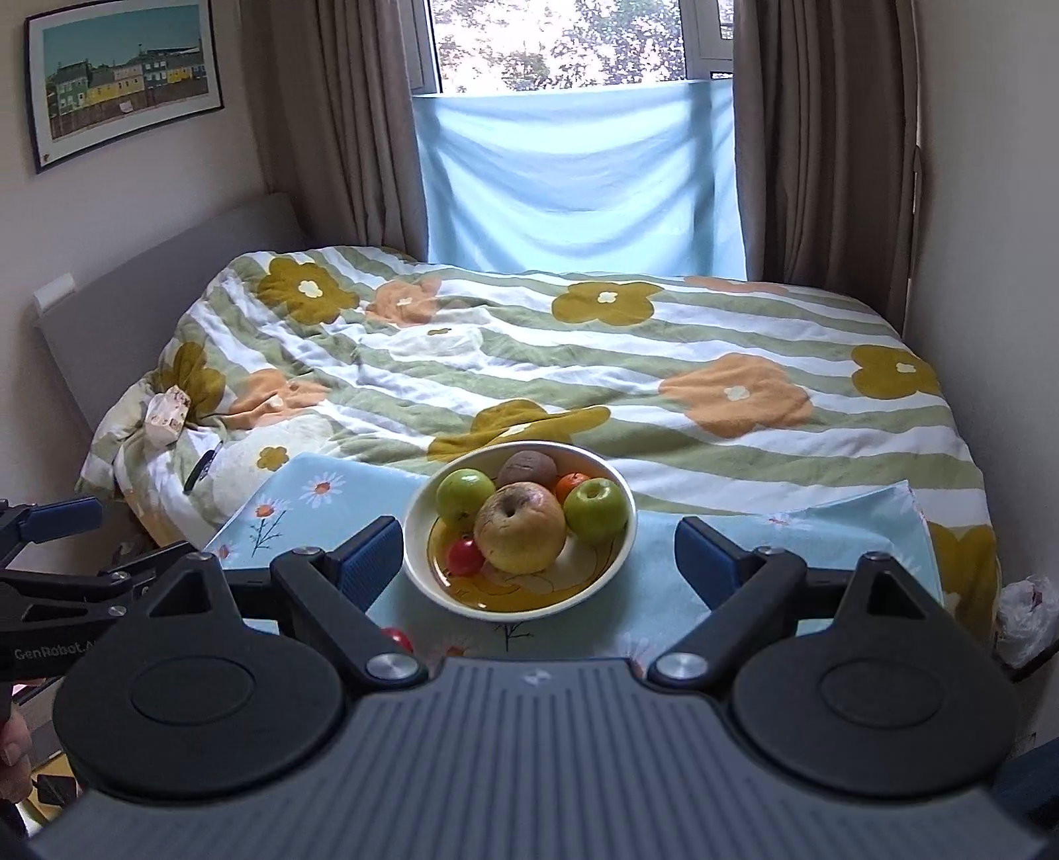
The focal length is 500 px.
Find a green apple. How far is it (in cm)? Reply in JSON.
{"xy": [597, 512], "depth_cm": 37.2}
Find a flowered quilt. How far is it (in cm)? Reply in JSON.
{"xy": [726, 395], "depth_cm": 85.4}
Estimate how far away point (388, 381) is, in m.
1.060
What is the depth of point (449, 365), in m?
1.075
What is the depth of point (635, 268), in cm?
160.6
